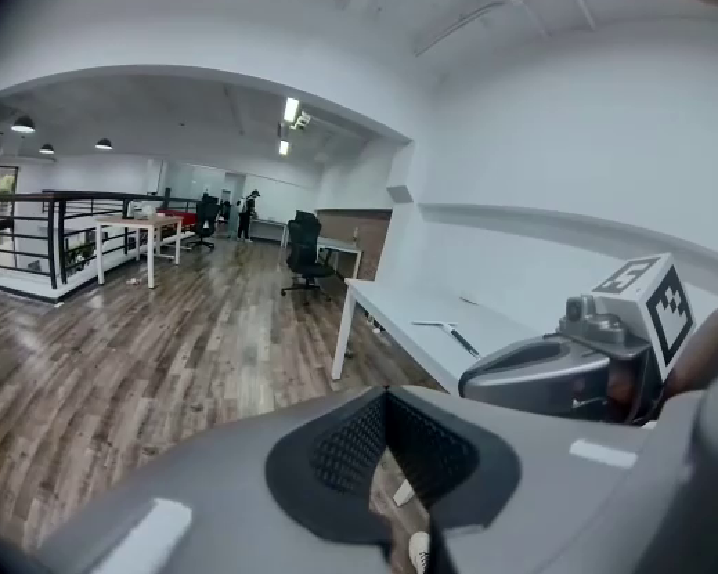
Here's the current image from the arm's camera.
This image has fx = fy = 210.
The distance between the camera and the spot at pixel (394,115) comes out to 1.77 m.
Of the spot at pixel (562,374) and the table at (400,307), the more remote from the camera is the table at (400,307).
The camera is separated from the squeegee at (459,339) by 0.71 m.
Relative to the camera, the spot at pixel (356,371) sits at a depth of 1.62 m.
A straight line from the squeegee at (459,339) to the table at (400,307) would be 0.34 m long.
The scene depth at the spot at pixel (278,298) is 2.71 m.
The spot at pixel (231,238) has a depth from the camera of 5.81 m.
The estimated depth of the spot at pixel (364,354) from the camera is 1.89 m.
